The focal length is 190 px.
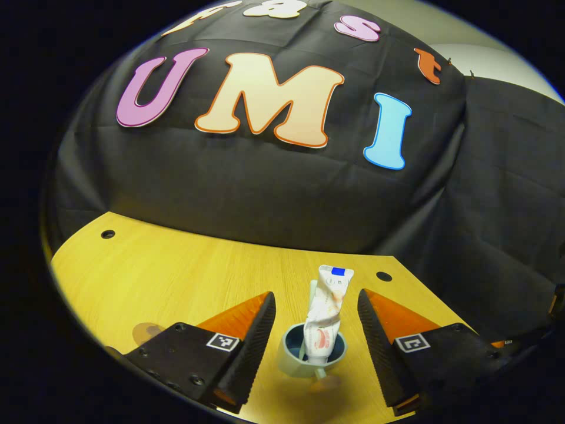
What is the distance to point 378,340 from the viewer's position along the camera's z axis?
0.071m

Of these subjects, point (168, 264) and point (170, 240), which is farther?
point (170, 240)

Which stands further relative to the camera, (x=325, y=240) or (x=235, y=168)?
(x=325, y=240)

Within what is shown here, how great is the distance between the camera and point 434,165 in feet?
1.650

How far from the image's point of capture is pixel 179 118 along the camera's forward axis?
14.65 inches

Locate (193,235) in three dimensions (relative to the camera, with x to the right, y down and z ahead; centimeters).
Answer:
(-25.9, 7.4, 49.5)

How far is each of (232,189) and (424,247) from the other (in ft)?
2.356

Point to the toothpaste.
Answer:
(326, 312)

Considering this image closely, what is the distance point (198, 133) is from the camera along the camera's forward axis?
403mm

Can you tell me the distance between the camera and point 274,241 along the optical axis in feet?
1.828

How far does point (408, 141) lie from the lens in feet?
1.532

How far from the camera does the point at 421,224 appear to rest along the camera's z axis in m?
0.562

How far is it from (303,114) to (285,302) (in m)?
0.494

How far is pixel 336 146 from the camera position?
1.524ft

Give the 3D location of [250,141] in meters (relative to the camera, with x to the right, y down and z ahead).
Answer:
(-0.087, -0.196, 0.437)

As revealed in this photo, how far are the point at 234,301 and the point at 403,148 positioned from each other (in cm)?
65.2

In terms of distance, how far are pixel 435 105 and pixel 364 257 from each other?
2.407 feet

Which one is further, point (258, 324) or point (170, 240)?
point (170, 240)

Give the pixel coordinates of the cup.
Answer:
(289,360)
